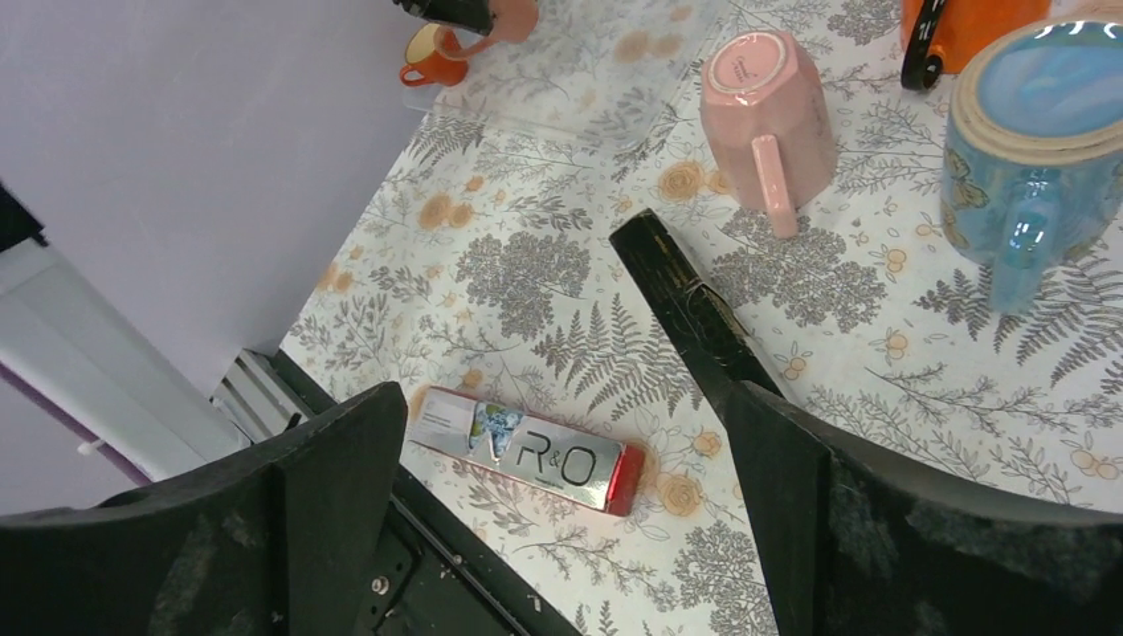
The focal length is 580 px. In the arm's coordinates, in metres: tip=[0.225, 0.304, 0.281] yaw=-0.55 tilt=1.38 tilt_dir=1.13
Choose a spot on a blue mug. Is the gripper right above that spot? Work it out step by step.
Blue mug: at (1030, 188)
Spot straight below the gripper: (782, 524)
Offset right in the picture: about 0.155 m
Offset up in the picture: about 0.124 m
Picture right, in the arm's axes = (cos(yaw), sin(yaw)) = (cos(-0.55), sin(-0.55)) = (0.853, -0.523)
Picture up, in the arm's axes = (-sin(yaw), cos(yaw)) = (0.523, 0.853)
Move = offset right * picture right + offset up * picture up = 0.155 * (0.853, -0.523) + 0.124 * (0.523, 0.853) = (0.197, 0.025) m
Goal = tip + move = (0.225, 0.304) + (0.197, 0.025) = (0.422, 0.329) m
Length of the move = sqrt(0.197^2 + 0.025^2) = 0.199 m
Lined up (within 0.02 m)? 0.199 >= 0.02, so no
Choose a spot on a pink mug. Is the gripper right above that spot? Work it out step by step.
Pink mug: at (766, 122)
Spot straight below the gripper: (782, 524)
Offset right in the picture: about 0.049 m, after correcting for the viewing angle (in raw pixels, the point is left of the landing spot)
Offset up in the picture: about 0.220 m
Picture right, in the arm's axes = (cos(yaw), sin(yaw)) = (cos(-0.55), sin(-0.55)) = (0.853, -0.523)
Picture up, in the arm's axes = (-sin(yaw), cos(yaw)) = (0.523, 0.853)
Move = offset right * picture right + offset up * picture up = 0.049 * (0.853, -0.523) + 0.220 * (0.523, 0.853) = (0.157, 0.162) m
Goal = tip + move = (0.225, 0.304) + (0.157, 0.162) = (0.382, 0.466) m
Length of the move = sqrt(0.157^2 + 0.162^2) = 0.226 m
Lined up (within 0.02 m)? 0.226 >= 0.02, so no
